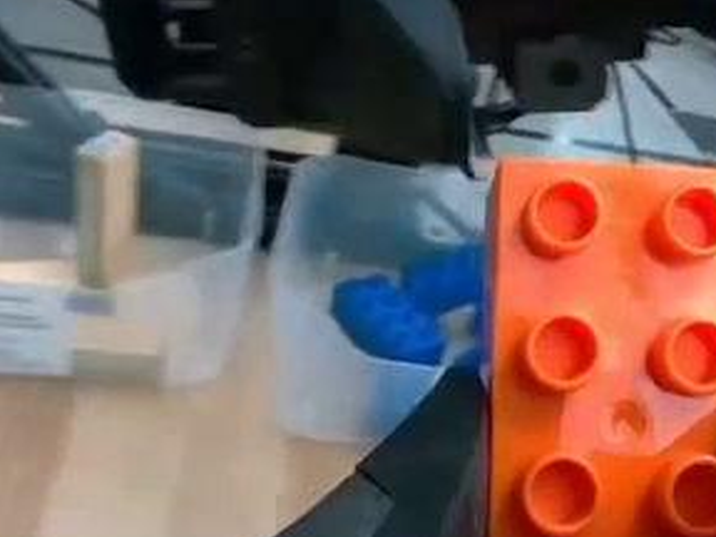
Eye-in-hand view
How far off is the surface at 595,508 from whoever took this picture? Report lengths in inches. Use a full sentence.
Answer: The surface at 595,508 has a depth from the camera of 3.3 in.
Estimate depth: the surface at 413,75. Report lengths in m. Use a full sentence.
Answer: Relative to the camera, the surface at 413,75 sits at a depth of 0.106 m.
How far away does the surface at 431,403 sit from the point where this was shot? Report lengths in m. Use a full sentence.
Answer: The surface at 431,403 sits 0.092 m from the camera.
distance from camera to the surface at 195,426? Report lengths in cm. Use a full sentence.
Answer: The range from the camera to the surface at 195,426 is 38.4 cm.
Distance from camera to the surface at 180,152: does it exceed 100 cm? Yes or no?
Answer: No.
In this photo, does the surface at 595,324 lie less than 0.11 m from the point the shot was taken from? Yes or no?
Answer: Yes.
